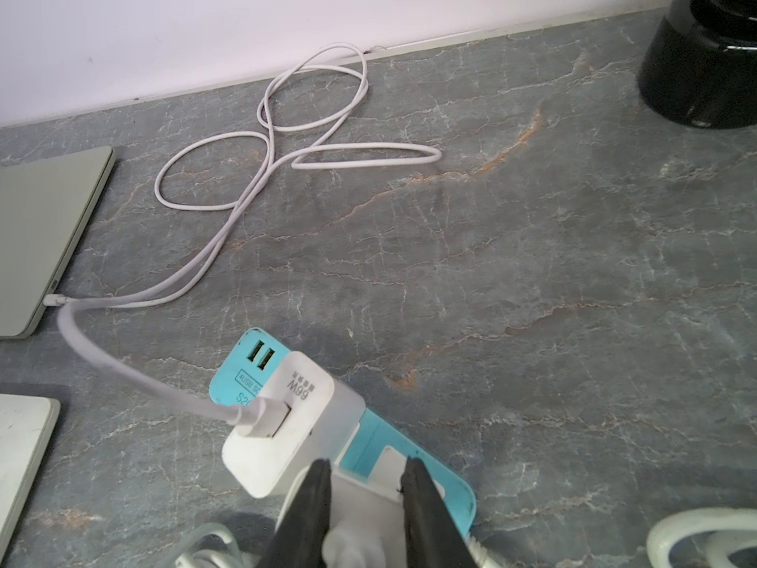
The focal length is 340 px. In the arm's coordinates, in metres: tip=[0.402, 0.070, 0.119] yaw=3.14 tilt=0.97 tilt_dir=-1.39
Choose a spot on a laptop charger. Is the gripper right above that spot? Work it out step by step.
Laptop charger: pixel (332, 428)
Going straight down, the gripper lands at: (365, 482)
Error right in the image ~ -0.025 m
Error up in the image ~ 0.019 m
Image right, in the arm's axes = (cos(yaw), sin(yaw)) = (cos(3.14), sin(3.14)) = (-1.000, 0.002)
Image up, in the arm's axes = (-sin(yaw), cos(yaw)) = (-0.002, -1.000)
Move = error right * image right + error up * image up = -0.025 * (-1.000, 0.002) + 0.019 * (-0.002, -1.000) = (0.025, -0.019) m
Goal = tip + move = (0.402, 0.070) + (0.025, -0.019) = (0.427, 0.051) m
Length of the move = sqrt(0.025**2 + (-0.019)**2) = 0.031 m
Lined up (within 0.02 m)? 0.031 >= 0.02, so no
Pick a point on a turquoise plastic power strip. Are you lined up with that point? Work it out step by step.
Turquoise plastic power strip: pixel (256, 355)
Going straight down, the gripper lands at: (365, 482)
Error right in the image ~ -0.087 m
Error up in the image ~ 0.063 m
Image right, in the arm's axes = (cos(yaw), sin(yaw)) = (cos(3.14), sin(3.14)) = (-1.000, 0.002)
Image up, in the arm's axes = (-sin(yaw), cos(yaw)) = (-0.002, -1.000)
Move = error right * image right + error up * image up = -0.087 * (-1.000, 0.002) + 0.063 * (-0.002, -1.000) = (0.087, -0.063) m
Goal = tip + move = (0.402, 0.070) + (0.087, -0.063) = (0.489, 0.007) m
Length of the move = sqrt(0.087**2 + (-0.063)**2) = 0.107 m
Lined up (within 0.02 m)? 0.107 >= 0.02, so no
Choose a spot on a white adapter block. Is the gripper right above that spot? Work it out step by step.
White adapter block: pixel (266, 463)
Going straight down, the gripper lands at: (365, 482)
Error right in the image ~ -0.045 m
Error up in the image ~ 0.005 m
Image right, in the arm's axes = (cos(yaw), sin(yaw)) = (cos(3.14), sin(3.14)) = (-1.000, 0.002)
Image up, in the arm's axes = (-sin(yaw), cos(yaw)) = (-0.002, -1.000)
Move = error right * image right + error up * image up = -0.045 * (-1.000, 0.002) + 0.005 * (-0.002, -1.000) = (0.045, -0.005) m
Goal = tip + move = (0.402, 0.070) + (0.045, -0.005) = (0.447, 0.065) m
Length of the move = sqrt(0.045**2 + (-0.005)**2) = 0.045 m
Lined up (within 0.02 m)? 0.045 >= 0.02, so no
